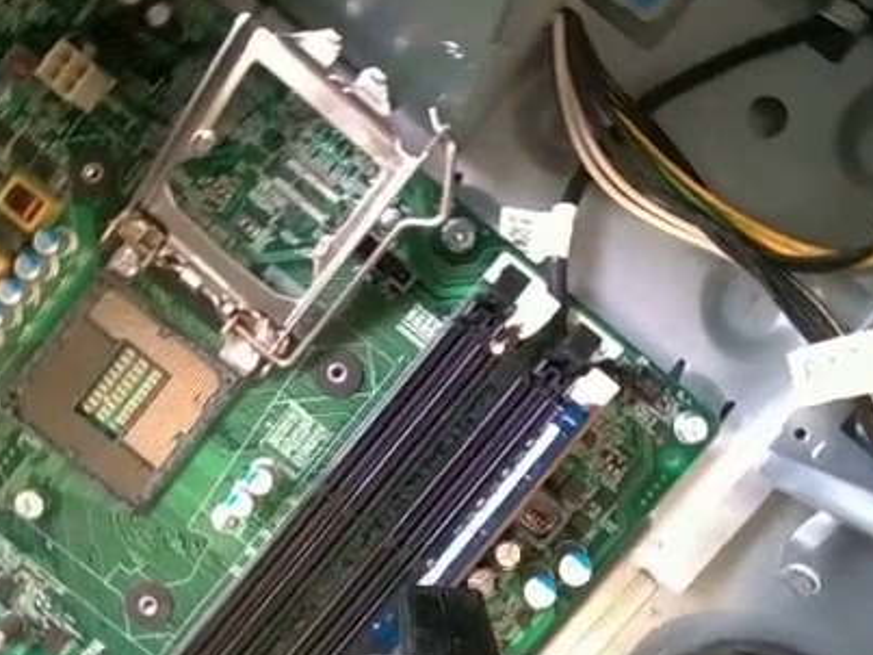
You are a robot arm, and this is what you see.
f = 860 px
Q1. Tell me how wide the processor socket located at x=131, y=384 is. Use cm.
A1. 4.0

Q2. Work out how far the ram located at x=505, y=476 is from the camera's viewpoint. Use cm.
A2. 19.8

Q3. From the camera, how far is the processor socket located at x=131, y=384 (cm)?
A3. 20.7

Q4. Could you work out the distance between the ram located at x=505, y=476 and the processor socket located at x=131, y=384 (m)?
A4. 0.092

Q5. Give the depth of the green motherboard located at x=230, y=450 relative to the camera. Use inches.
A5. 8.2

